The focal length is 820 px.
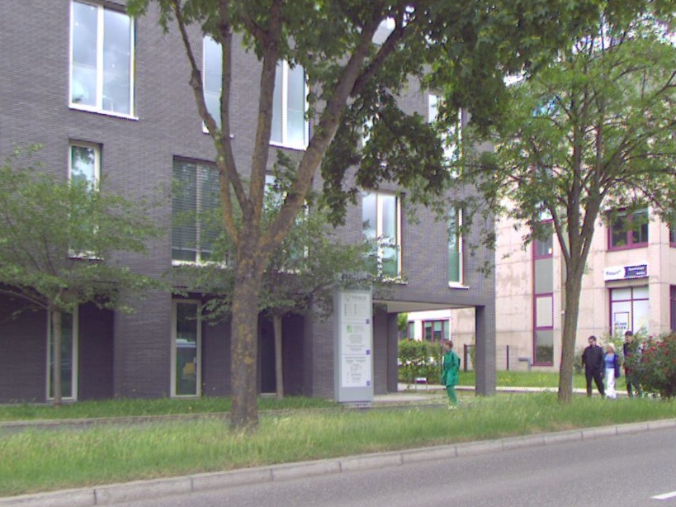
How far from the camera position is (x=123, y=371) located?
19.6 metres

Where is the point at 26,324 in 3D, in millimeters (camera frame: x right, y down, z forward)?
(-7662, 1656, 19757)

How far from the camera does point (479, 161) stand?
17.6 m

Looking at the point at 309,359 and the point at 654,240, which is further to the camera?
the point at 654,240

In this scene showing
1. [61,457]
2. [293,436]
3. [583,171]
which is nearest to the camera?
[61,457]

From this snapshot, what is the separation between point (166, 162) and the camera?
20.9 meters

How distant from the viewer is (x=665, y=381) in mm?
18534

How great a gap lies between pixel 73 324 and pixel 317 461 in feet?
44.0

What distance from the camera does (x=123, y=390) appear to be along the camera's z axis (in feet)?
64.2

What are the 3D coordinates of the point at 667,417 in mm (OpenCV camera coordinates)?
(5678, 2731, 14170)

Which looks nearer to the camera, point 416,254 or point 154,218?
point 154,218

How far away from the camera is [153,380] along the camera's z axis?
65.9 feet

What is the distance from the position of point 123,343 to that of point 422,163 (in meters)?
9.21

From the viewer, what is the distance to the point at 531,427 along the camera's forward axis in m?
11.9

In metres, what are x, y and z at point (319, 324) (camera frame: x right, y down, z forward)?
(-0.53, 1.94, 23.29)

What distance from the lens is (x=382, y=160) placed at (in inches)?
588

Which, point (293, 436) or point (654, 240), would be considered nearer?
point (293, 436)

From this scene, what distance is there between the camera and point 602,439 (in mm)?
12143

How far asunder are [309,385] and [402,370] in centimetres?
1506

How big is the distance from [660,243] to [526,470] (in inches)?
1076

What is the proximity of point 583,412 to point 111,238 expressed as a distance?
31.5ft

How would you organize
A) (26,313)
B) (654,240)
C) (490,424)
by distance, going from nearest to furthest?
(490,424)
(26,313)
(654,240)

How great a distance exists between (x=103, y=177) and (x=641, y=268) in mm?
25182
